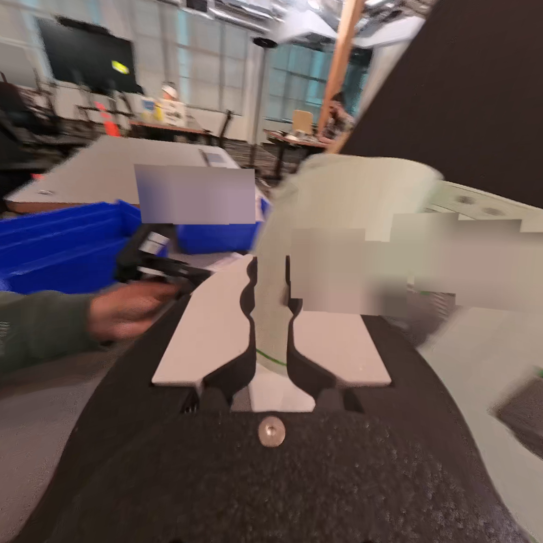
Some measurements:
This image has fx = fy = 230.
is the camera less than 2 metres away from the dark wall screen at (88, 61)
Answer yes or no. no
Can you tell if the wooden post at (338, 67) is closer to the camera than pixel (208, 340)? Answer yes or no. no
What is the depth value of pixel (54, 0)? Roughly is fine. The depth is 4.2 metres.
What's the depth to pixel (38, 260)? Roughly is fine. 0.5 metres or so.
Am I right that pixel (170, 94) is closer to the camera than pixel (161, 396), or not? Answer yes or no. no
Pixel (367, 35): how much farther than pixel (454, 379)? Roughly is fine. I'd say 4.1 metres.
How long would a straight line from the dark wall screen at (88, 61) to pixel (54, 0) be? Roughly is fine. About 1.6 metres.
